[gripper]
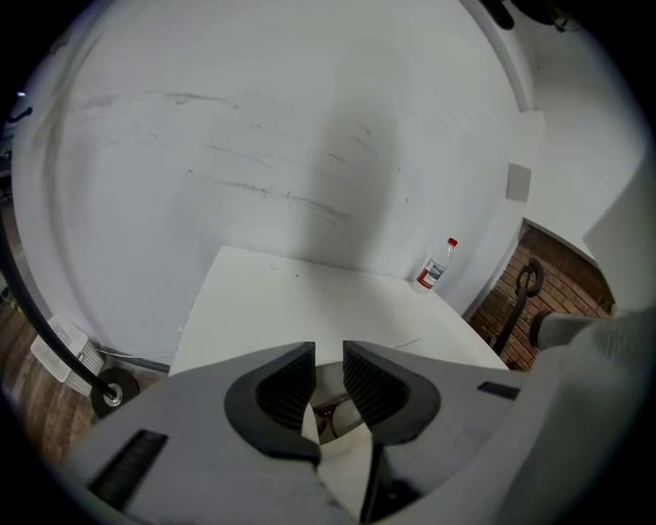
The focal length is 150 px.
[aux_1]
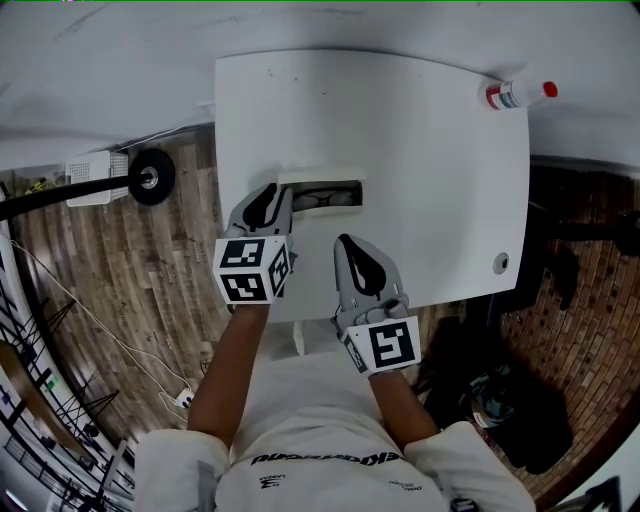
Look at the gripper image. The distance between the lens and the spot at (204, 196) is 25.4 cm.
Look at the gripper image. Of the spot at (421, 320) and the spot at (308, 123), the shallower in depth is the spot at (308, 123).
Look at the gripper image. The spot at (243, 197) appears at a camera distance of 28.6 cm.
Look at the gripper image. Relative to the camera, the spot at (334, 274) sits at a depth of 40.0 cm.
